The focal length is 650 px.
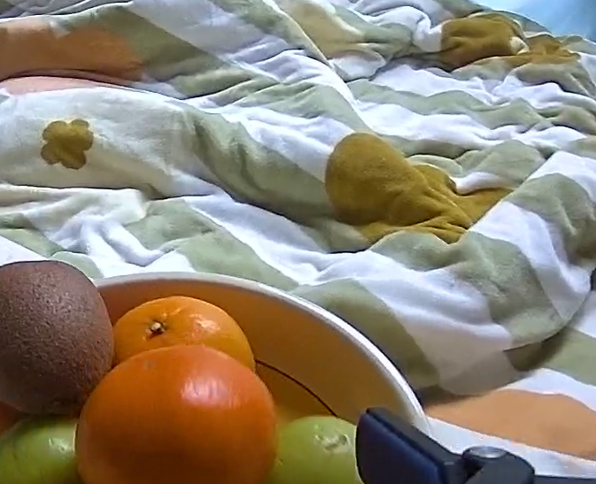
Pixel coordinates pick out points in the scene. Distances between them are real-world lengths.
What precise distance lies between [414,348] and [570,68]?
0.587 meters

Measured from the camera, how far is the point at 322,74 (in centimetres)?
78.4

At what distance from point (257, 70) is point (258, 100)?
0.072 meters

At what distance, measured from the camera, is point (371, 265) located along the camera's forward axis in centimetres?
51.9

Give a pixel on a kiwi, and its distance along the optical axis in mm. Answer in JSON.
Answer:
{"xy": [35, 336], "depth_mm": 193}

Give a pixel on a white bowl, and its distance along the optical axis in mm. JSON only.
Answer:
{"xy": [335, 336], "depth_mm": 249}

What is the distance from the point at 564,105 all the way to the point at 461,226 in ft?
1.079

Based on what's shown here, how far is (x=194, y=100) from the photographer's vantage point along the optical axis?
0.792 m

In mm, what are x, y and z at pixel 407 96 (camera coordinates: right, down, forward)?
(149, -191, 854)

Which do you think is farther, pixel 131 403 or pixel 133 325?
pixel 133 325

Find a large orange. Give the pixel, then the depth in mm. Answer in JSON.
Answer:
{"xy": [177, 442], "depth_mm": 156}

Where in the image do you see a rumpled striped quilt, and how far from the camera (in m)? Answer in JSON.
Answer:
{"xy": [246, 142], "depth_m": 0.678}

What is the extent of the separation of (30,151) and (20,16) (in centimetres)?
37.7

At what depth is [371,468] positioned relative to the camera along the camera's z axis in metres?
0.130

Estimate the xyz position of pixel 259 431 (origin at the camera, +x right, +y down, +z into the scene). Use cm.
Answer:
(-0.9, 5.0, 17.0)

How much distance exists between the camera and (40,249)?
0.605 meters

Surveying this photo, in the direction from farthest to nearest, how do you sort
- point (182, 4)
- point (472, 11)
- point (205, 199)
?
point (472, 11) → point (182, 4) → point (205, 199)

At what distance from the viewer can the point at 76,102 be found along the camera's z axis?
0.725m

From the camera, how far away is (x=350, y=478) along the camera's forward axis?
0.595ft

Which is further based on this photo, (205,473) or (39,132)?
(39,132)

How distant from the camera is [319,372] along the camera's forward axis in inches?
9.91
